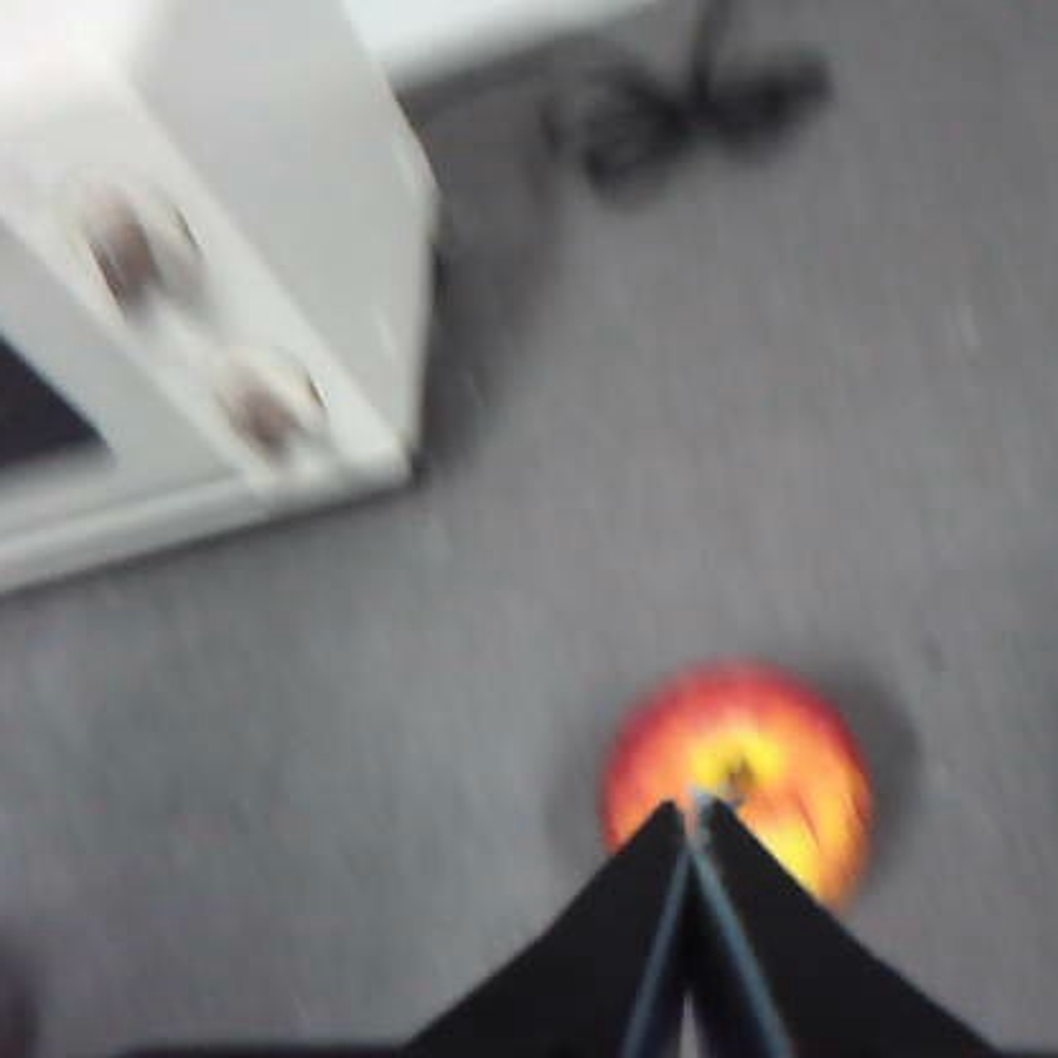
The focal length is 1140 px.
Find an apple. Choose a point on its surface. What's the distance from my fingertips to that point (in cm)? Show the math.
Where the fingertips would meet: pixel (695, 827), depth ≈ 13.4 cm
Apple: pixel (736, 731), depth ≈ 29.5 cm
Forward = object depth - fingertip depth = 29.5 - 13.4 = 16.1 cm
Right of the fingertips ≈ 1.0 cm
Down from the fingertips ≈ 0.6 cm
Total distance = √(forward² + right² + down²) = √(16.1² + 1.0² + 0.6²) = 16.1 cm
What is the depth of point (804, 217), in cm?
51.1
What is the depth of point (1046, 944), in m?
0.312
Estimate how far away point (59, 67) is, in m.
0.313
